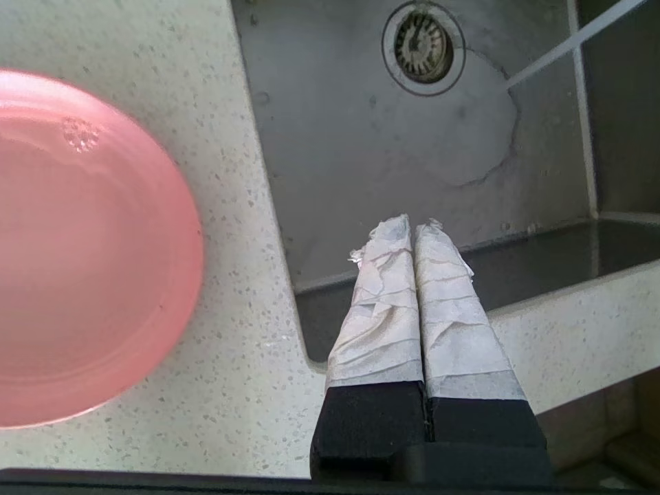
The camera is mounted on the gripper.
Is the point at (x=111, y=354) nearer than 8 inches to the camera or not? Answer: no
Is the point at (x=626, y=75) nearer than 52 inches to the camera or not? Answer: yes
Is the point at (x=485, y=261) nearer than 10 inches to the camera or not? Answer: no
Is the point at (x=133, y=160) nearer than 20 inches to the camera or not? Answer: yes
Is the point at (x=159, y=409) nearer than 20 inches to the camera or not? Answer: yes
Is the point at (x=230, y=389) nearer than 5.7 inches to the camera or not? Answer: no
